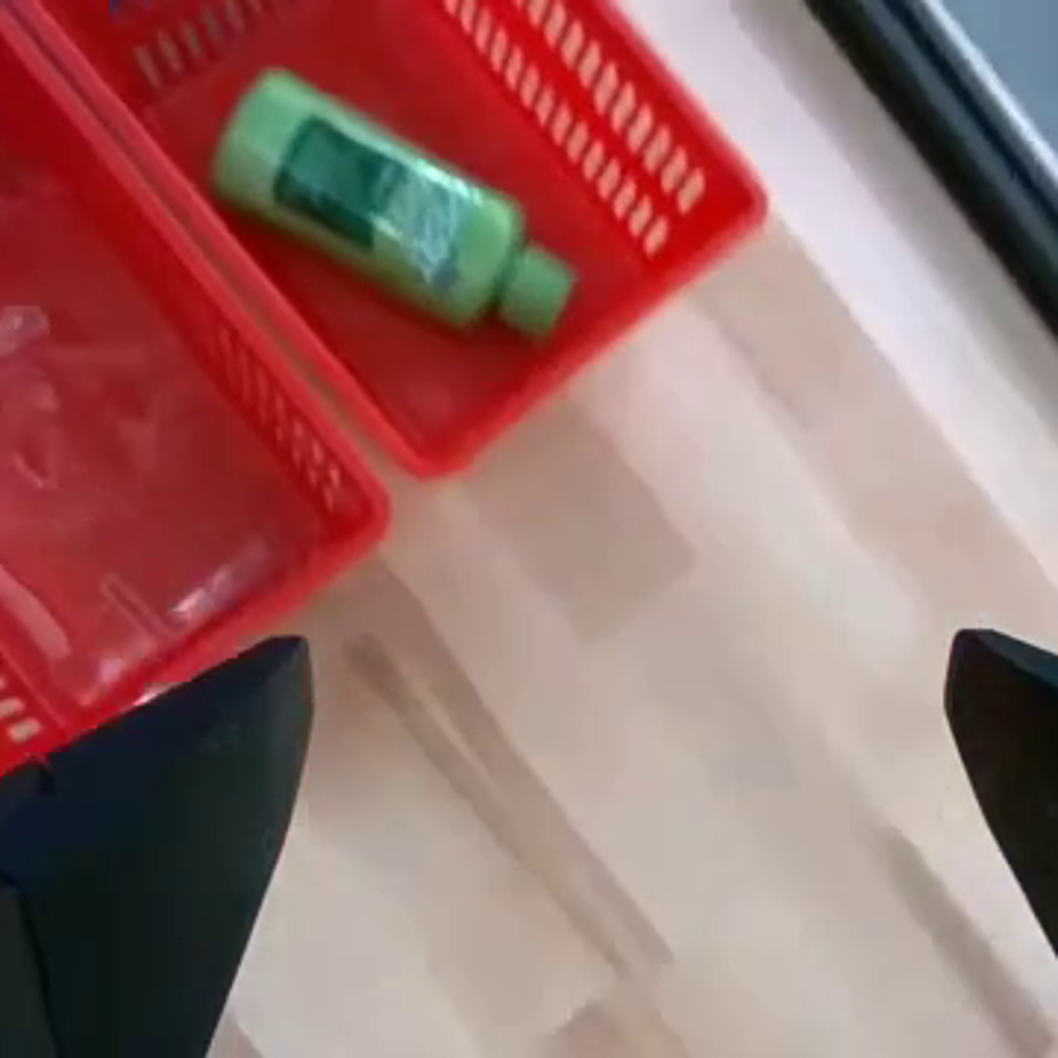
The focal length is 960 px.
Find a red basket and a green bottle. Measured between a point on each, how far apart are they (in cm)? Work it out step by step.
Red basket: pixel (1, 468), depth ≈ 25.0 cm
Green bottle: pixel (315, 166), depth ≈ 24.5 cm
Difference across the image ≈ 11.4 cm
Depth difference = 25.0 − 24.5 = 0.5 cm
Distance = √(difference across the image² + depth difference²) = √(11.4² + 0.5²) = 11.4 cm
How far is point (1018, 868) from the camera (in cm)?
9.5
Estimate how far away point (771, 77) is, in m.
0.30
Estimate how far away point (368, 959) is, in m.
0.25
